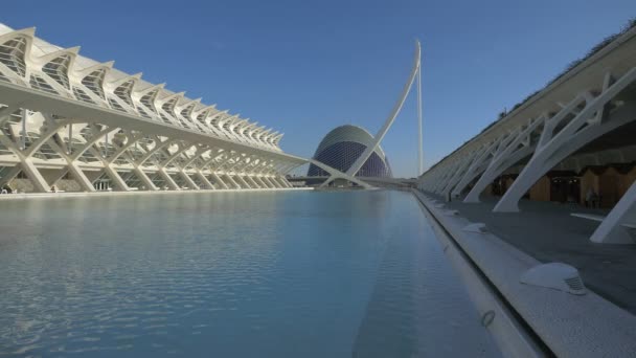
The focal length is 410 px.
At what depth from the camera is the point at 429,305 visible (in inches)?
131

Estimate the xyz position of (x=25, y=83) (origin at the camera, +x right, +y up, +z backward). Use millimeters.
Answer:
(-17606, 5764, -24672)

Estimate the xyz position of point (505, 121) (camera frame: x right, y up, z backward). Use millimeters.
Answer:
(6480, 1968, -14141)

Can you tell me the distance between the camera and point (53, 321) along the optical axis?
9.15ft

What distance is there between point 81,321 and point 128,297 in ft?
1.90

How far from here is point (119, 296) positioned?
3395 mm

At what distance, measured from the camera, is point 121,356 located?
7.52 feet

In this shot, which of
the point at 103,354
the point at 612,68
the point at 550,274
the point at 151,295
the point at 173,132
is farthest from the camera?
the point at 173,132

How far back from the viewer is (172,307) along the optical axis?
3.17 meters

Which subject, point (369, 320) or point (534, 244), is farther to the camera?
point (534, 244)

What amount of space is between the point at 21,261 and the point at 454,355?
4.81 m

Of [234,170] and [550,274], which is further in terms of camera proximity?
[234,170]

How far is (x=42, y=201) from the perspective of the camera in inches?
687

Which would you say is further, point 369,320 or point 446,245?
point 446,245

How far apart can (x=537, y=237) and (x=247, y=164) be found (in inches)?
2087

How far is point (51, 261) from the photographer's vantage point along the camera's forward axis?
4.73 m

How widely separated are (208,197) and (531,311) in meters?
24.8

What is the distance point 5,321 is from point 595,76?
31.2 feet

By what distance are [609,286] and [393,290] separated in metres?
1.65

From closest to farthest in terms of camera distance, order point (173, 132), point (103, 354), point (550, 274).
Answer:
point (103, 354) → point (550, 274) → point (173, 132)

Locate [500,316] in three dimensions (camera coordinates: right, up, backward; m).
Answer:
(1.20, -0.91, -2.70)

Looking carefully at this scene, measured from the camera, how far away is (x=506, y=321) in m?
2.55

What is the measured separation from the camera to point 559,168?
682 inches
